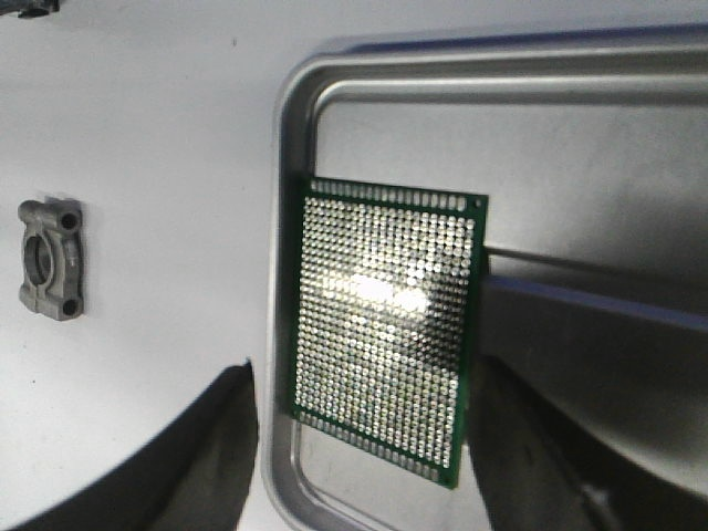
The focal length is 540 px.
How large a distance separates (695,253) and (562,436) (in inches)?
2.14

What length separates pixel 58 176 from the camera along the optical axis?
0.850ft

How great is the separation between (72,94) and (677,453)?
10.10 inches

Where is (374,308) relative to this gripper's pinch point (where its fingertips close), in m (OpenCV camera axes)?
(0.004, -0.016, 0.039)

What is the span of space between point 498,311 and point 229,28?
0.415 ft

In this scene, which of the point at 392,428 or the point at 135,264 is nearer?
the point at 392,428

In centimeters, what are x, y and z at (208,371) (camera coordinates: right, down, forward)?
(-5.5, 4.5, 21.0)

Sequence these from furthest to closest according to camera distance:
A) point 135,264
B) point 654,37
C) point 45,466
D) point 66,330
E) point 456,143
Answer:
point 45,466 → point 66,330 → point 135,264 → point 456,143 → point 654,37

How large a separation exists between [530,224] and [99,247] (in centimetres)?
19.4

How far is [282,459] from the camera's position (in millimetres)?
182

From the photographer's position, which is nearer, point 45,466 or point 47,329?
point 47,329

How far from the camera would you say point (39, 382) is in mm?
298

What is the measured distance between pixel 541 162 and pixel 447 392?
0.209 ft

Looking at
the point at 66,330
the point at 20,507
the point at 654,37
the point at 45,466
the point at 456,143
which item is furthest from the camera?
the point at 20,507

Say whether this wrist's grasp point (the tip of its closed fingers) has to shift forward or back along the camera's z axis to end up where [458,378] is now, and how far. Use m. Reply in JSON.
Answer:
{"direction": "forward", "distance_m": 0.026}

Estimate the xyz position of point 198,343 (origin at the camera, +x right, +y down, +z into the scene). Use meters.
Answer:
(-0.059, 0.035, 0.212)

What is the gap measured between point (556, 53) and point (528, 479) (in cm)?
8.4

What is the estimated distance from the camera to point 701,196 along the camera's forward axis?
0.11m

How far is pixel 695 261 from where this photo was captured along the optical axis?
0.11 m

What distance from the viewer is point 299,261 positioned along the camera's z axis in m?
0.17

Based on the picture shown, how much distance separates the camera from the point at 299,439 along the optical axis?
181 mm

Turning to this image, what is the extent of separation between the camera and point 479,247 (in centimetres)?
13.5

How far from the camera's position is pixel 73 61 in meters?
0.24

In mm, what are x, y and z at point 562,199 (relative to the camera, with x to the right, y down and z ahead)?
(48, -12, 124)

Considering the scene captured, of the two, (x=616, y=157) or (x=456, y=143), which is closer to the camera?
(x=616, y=157)

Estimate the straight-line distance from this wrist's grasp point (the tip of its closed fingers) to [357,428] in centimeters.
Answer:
5.2

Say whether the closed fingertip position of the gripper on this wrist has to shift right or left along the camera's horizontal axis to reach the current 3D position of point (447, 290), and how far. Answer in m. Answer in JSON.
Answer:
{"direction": "right", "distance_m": 0.022}
